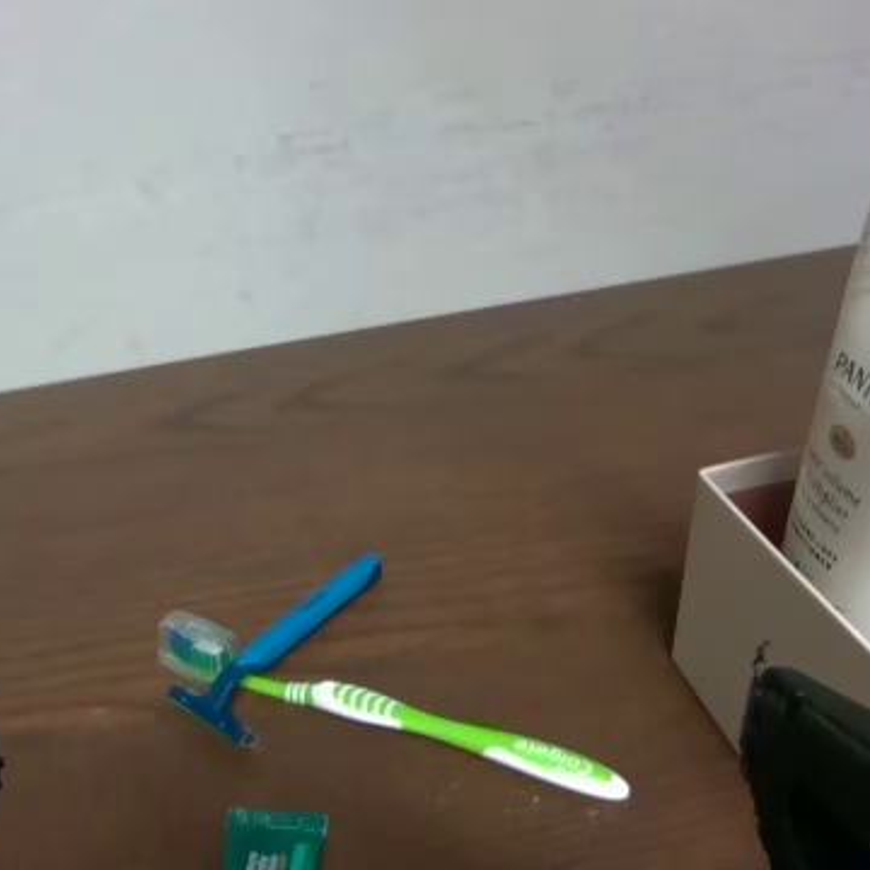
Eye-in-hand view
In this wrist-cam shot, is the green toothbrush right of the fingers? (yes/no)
no
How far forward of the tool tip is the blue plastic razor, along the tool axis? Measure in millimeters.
around 226 mm
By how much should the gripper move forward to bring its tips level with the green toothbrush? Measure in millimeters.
around 179 mm
